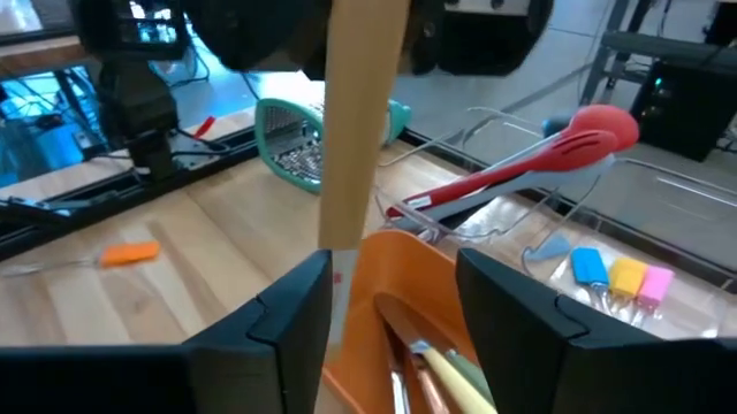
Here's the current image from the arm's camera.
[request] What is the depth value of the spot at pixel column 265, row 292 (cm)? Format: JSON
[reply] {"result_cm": 7.7}
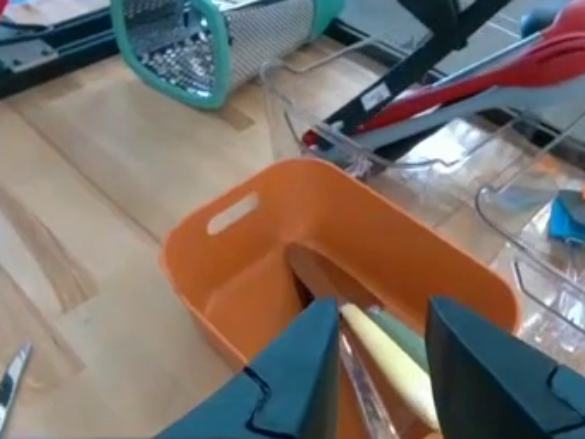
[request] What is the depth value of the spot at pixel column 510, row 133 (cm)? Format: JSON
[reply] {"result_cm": 56.6}
